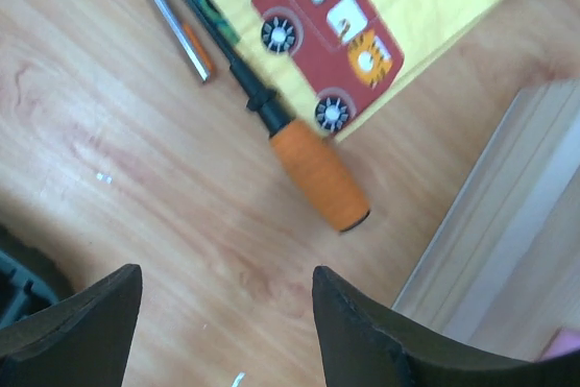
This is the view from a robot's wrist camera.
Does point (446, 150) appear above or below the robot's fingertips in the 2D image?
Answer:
Above
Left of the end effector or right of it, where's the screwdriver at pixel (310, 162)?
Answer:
Right
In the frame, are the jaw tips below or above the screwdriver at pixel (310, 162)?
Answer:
Below
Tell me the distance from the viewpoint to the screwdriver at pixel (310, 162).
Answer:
20.8 cm
